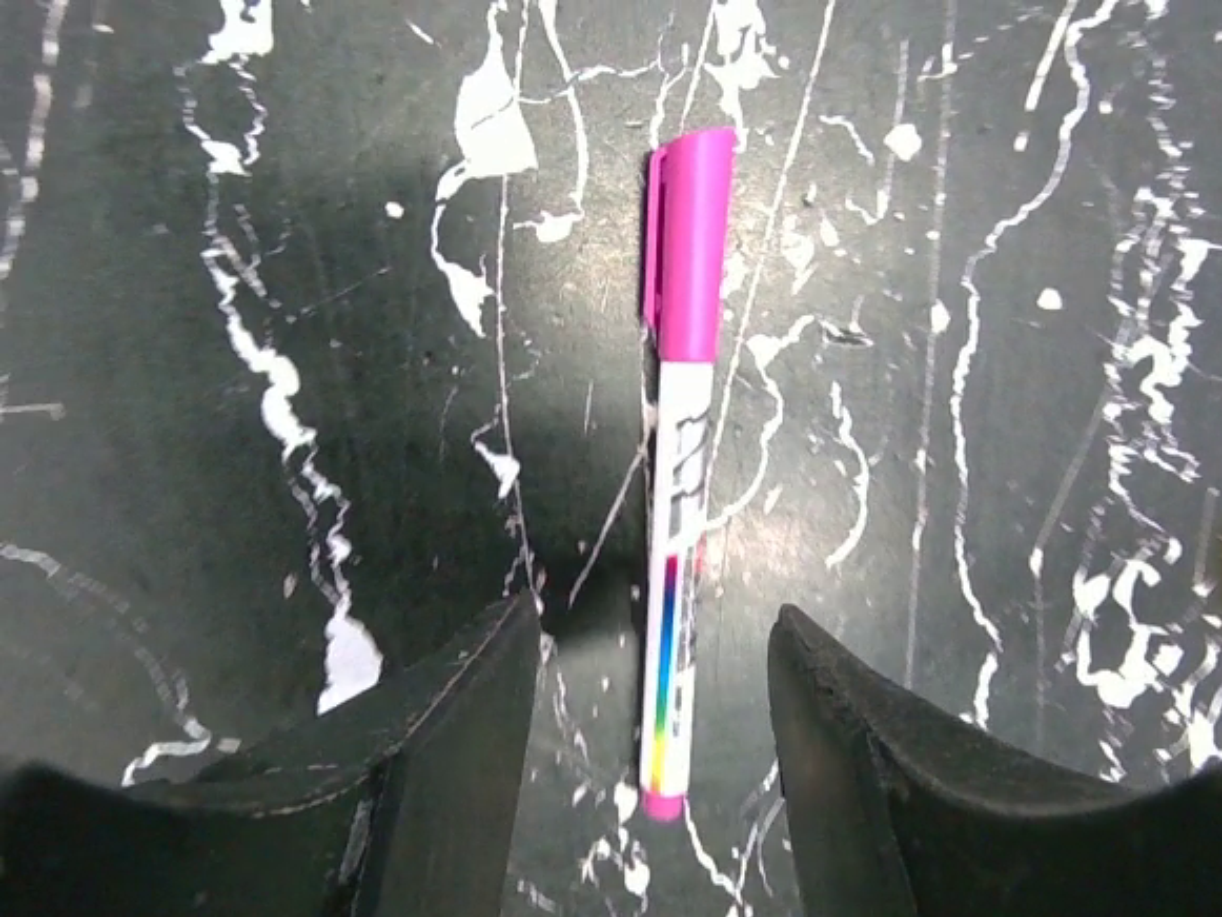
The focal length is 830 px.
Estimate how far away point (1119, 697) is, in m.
0.21
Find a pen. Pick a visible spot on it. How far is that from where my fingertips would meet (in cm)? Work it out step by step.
Where the fingertips would meet: pixel (648, 615), depth ≈ 14.9 cm
Pen: pixel (695, 167), depth ≈ 14.6 cm
Forward = object depth - fingertip depth = 14.6 - 14.9 = -0.3 cm
Right of the fingertips ≈ 0.8 cm
Down from the fingertips ≈ -7.9 cm
Straight-line distance = sqrt(forward^2 + right^2 + down^2) = sqrt((-0.3)^2 + 0.8^2 + (-7.9)^2) = 7.9 cm
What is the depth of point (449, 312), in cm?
15.3
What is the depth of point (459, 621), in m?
0.17
